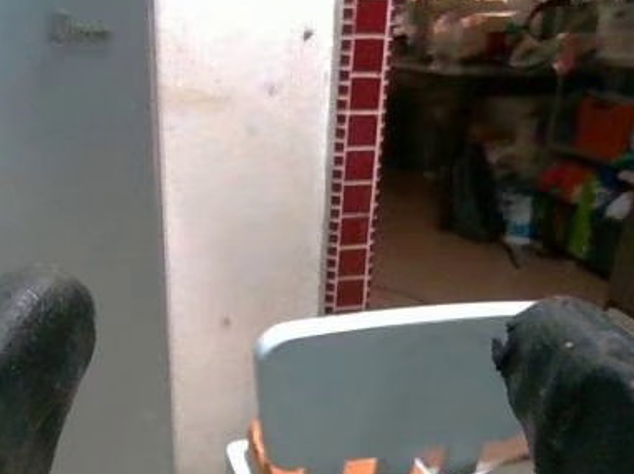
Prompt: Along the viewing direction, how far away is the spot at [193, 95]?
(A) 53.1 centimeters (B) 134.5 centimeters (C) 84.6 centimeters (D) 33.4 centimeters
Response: (C)

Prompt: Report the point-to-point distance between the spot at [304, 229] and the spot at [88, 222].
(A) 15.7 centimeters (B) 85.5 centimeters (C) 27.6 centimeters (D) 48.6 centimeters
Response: (D)

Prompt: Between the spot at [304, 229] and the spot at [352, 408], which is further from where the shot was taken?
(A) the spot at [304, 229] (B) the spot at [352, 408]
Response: (A)

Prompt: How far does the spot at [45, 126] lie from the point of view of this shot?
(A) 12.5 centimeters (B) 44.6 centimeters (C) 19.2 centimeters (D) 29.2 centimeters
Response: (B)

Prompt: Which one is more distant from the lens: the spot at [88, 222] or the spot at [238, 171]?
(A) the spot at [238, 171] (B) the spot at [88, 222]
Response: (A)

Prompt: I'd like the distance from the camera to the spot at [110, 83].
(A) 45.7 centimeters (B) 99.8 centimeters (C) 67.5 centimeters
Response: (A)

